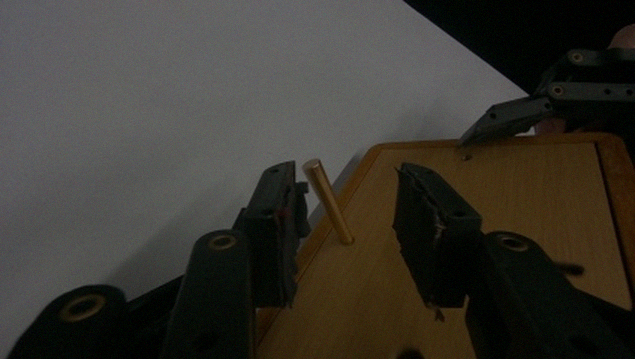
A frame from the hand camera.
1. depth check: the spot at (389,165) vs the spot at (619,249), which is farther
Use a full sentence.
Comparing how far the spot at (389,165) and the spot at (619,249) are from the camera, the farther is the spot at (389,165).
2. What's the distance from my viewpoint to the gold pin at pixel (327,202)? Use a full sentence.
Looking through the camera, the gold pin at pixel (327,202) is about 5.0 inches away.
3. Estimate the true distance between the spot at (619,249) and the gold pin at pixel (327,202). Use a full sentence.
The 3D distance between the spot at (619,249) and the gold pin at pixel (327,202) comes to 3.7 inches.
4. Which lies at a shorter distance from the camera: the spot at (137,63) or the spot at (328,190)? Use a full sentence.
Of the spot at (137,63) and the spot at (328,190), the lower depth value goes to the spot at (328,190).
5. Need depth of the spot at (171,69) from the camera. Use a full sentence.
The distance from the camera to the spot at (171,69) is 7.5 inches.
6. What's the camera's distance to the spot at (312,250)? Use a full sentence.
From the lens, the spot at (312,250) is about 5.8 inches away.
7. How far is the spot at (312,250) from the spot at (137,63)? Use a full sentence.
Measured in 3D, the distance from the spot at (312,250) to the spot at (137,63) is 5.7 inches.
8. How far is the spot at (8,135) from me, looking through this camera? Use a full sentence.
As far as I can tell, the spot at (8,135) is 5.3 inches from the camera.
